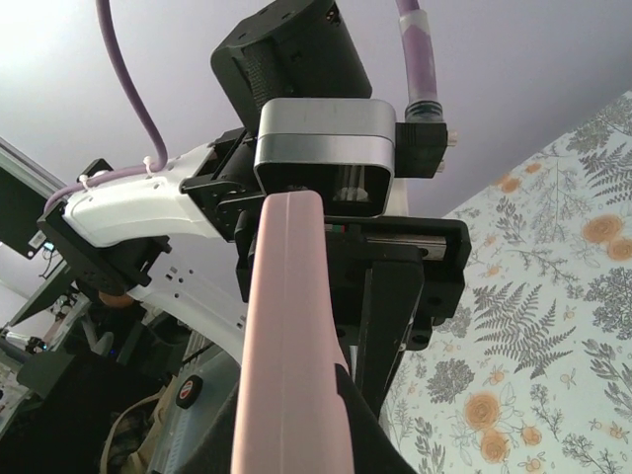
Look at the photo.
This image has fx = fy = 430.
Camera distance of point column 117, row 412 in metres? 1.392 m
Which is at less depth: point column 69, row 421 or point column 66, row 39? Point column 66, row 39
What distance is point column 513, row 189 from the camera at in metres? 0.659 m
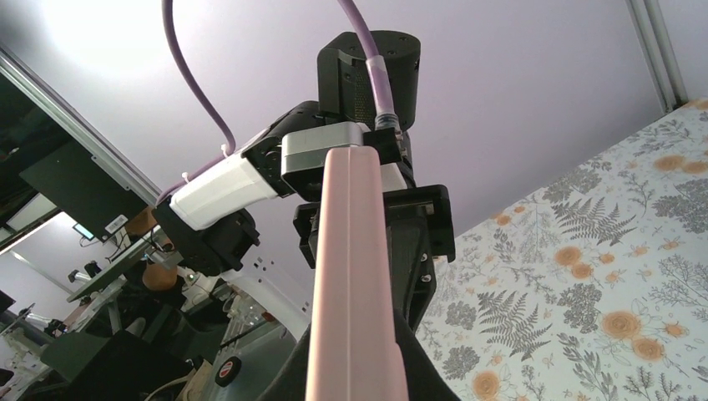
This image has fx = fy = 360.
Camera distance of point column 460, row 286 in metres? 0.692 m
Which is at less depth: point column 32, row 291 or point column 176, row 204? Point column 176, row 204
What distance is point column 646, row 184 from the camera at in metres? 0.601 m
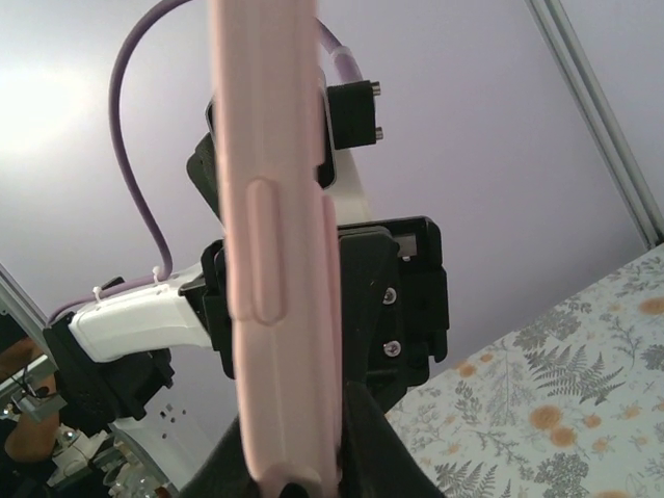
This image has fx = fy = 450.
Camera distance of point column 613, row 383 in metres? 0.592 m
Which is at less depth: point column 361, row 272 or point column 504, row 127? Point column 361, row 272
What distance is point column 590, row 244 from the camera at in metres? 0.831 m
